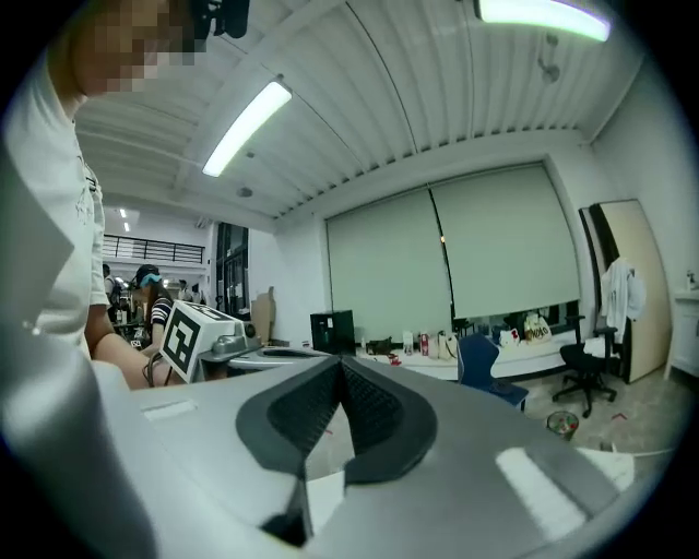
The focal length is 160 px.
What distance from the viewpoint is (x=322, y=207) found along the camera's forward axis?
2744 millimetres

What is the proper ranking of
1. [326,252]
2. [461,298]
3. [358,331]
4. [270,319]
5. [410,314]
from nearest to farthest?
[461,298], [410,314], [358,331], [326,252], [270,319]

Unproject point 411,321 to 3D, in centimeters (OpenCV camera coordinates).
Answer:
(93.3, 61.0, 220.0)

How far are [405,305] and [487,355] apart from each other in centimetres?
127.2

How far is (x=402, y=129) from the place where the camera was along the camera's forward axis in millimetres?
1462

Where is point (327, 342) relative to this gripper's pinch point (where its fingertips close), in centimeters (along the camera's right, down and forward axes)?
(-22.1, 75.0, 188.1)

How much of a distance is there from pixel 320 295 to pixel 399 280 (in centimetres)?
133.7

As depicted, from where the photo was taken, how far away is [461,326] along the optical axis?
6.177 feet

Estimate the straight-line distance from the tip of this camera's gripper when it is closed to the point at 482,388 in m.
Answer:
1.570

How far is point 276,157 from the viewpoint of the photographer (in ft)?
5.669

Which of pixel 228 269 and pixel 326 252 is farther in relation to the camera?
pixel 228 269

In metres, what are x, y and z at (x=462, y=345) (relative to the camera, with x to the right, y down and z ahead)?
(0.923, 0.528, 1.085)

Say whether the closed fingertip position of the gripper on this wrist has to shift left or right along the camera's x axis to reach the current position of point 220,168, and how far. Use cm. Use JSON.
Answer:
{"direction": "left", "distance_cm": 127.8}

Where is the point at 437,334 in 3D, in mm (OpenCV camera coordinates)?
(1208, 737, 1937)

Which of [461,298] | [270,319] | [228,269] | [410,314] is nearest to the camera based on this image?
[461,298]

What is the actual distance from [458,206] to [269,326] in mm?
4175

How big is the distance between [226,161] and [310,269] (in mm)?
2085

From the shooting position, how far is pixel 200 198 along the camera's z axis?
6.535 feet

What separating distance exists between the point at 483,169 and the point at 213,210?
4.178m

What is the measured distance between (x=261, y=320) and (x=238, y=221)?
228.3 cm

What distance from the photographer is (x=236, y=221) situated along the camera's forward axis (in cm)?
265.9

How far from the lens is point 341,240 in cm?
286.4

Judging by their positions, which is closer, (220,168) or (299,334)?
(220,168)

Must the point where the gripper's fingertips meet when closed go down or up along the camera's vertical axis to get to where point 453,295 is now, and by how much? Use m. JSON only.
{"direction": "down", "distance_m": 0.166}

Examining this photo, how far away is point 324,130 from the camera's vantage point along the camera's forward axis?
1.439 m

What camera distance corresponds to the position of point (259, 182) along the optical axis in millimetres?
2131

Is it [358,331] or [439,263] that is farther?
[358,331]
